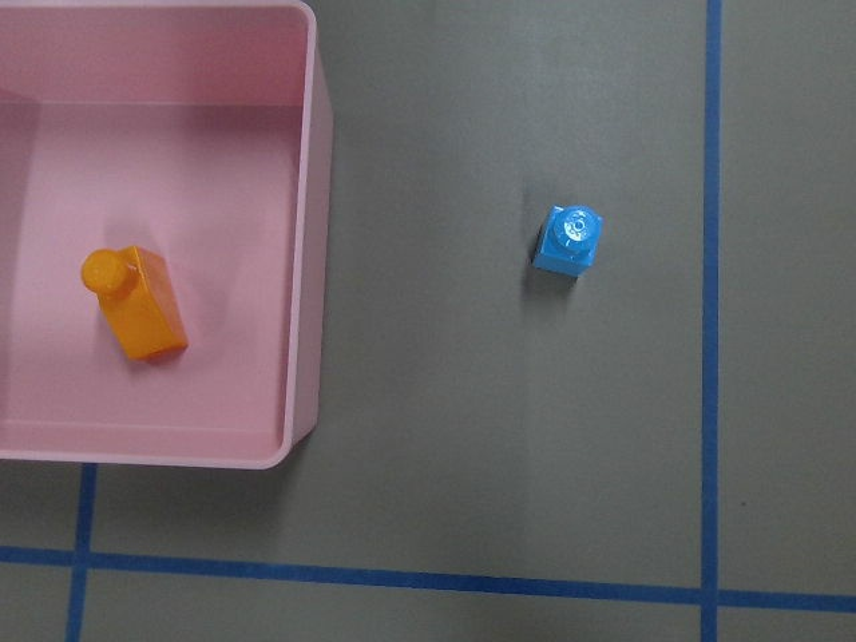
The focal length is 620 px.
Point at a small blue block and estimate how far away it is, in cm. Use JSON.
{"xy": [569, 240], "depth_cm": 35.3}
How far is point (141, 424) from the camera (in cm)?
39.9
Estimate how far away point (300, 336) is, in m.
0.31
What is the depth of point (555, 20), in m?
0.43
